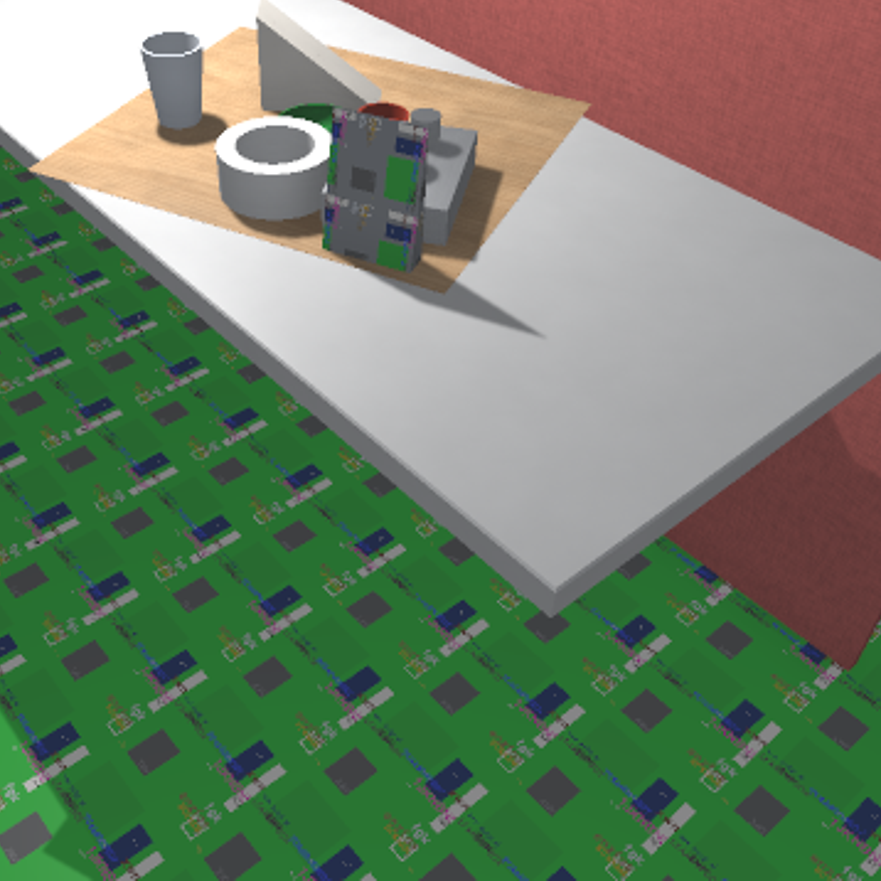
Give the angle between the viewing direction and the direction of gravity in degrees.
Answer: 46
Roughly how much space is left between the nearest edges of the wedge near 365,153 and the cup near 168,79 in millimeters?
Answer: 251
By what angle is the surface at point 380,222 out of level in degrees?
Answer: 79
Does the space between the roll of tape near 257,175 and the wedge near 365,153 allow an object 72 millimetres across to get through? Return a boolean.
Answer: false
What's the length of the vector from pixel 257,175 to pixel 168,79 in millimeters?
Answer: 199
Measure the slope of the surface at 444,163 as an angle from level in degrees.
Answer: 0
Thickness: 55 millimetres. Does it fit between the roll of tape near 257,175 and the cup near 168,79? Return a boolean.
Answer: true
